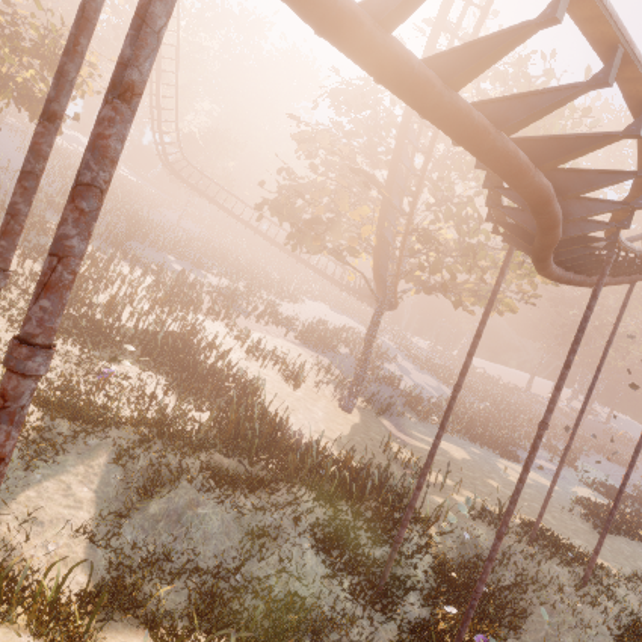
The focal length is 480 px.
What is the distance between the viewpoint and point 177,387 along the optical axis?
739 inches

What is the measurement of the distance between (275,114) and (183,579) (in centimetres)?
7527

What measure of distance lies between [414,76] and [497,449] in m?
32.1

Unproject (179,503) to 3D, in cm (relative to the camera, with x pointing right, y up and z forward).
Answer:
(-336, -433, 1157)

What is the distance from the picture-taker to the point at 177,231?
5035 cm

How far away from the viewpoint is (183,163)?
181 ft

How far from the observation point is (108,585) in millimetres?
9588

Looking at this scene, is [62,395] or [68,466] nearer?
[68,466]

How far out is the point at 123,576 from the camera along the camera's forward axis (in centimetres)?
960

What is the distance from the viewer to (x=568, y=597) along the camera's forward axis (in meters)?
14.6

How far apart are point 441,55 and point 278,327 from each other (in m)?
30.3

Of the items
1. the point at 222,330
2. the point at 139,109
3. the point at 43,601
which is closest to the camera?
the point at 43,601

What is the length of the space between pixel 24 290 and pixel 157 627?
14836 millimetres

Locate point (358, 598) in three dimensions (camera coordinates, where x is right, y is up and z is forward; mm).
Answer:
(911, -6637, 11654)

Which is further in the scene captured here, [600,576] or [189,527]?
[600,576]

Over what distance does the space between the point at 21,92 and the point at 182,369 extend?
1252 centimetres

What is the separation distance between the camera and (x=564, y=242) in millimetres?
8695

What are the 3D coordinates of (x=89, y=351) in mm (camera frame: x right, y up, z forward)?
(-8356, -1076, 17616)

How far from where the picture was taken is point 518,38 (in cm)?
399

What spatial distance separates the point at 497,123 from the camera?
16.6 ft

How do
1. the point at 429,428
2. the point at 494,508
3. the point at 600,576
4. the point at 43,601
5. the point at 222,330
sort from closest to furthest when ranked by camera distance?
1. the point at 43,601
2. the point at 600,576
3. the point at 494,508
4. the point at 222,330
5. the point at 429,428

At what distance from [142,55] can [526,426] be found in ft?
174
